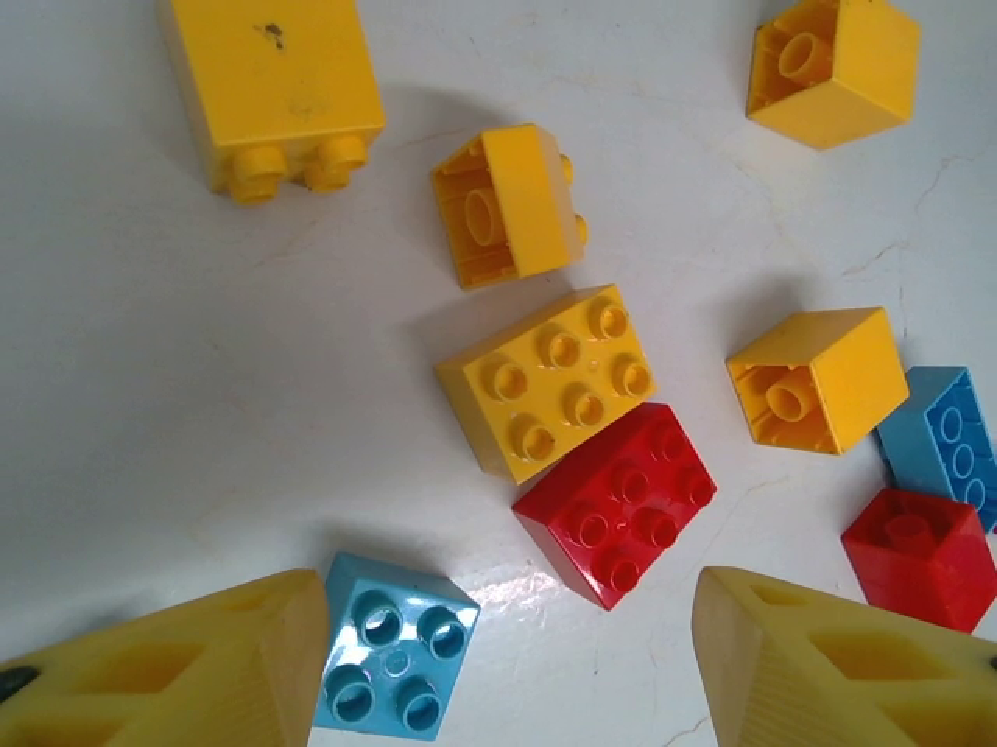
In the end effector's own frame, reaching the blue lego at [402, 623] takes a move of 0.9 in to the left, 1.3 in down and 1.0 in forward.
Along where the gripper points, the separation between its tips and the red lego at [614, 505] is 2.3 in.
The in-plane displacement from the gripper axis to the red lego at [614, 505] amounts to 1.1 in to the right and 1.1 in down.
